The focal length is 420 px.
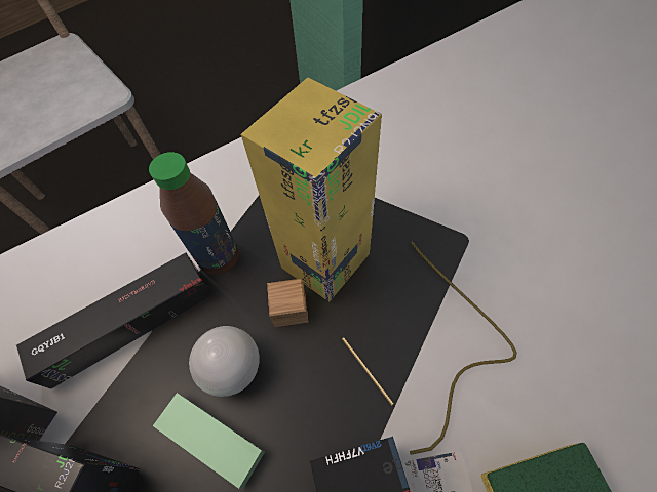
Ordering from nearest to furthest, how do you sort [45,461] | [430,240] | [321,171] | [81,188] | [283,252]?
[321,171], [45,461], [283,252], [430,240], [81,188]

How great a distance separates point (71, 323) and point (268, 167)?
0.873 ft

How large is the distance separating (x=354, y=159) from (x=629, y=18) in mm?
668

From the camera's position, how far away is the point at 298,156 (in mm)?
277

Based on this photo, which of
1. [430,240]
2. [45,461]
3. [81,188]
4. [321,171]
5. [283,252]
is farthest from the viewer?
[81,188]

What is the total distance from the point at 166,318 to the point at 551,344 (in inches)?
15.45

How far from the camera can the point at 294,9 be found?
1.481 metres

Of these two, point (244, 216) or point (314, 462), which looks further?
point (244, 216)

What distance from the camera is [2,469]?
294 millimetres

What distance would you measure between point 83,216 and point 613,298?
61.4 cm

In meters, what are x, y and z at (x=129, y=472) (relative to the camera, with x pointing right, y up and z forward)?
(-0.170, -0.194, 0.357)

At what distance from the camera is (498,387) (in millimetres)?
395

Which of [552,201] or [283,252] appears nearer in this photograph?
[283,252]

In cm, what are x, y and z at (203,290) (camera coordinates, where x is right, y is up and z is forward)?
(-13.1, -4.7, 43.8)

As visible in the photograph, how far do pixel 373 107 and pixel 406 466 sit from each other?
17.85 inches

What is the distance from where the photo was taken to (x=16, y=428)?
35.9cm

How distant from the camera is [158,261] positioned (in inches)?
18.87

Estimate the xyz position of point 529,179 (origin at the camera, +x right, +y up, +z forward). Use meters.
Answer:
(0.249, 0.082, 0.516)

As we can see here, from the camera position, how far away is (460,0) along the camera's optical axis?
204.6 centimetres

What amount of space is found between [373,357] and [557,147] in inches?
14.62

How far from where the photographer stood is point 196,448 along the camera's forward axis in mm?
363

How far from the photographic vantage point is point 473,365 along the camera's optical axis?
1.321 feet

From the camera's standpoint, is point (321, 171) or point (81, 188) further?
point (81, 188)
